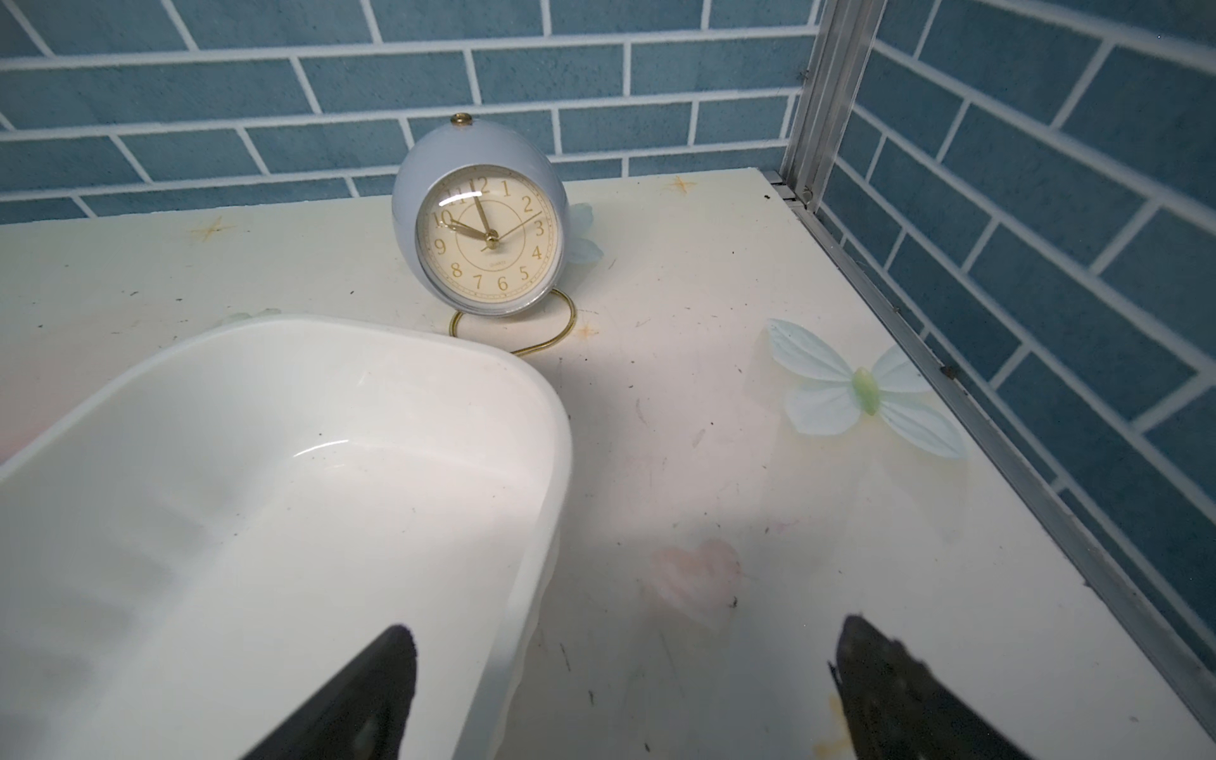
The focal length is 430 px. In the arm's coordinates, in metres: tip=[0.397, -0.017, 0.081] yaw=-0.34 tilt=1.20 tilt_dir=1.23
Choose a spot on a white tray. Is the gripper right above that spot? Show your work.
White tray: at (310, 481)
Going straight down, the gripper lands at: (615, 700)
Gap right in the picture ≈ -0.138 m
Gap up in the picture ≈ 0.079 m
Picture right, in the arm's axes = (cos(yaw), sin(yaw)) = (cos(-0.34), sin(-0.34)) = (0.943, -0.333)
Picture up, in the arm's axes = (-sin(yaw), cos(yaw)) = (0.333, 0.943)
Move = gap right * picture right + gap up * picture up = -0.138 * (0.943, -0.333) + 0.079 * (0.333, 0.943) = (-0.104, 0.120) m
Target = tip + move = (0.397, -0.017) + (-0.104, 0.120) = (0.293, 0.103) m
Length of the move = sqrt((-0.104)^2 + 0.120^2) = 0.159 m
Lined up (within 0.02 m)? 0.159 >= 0.02, so no
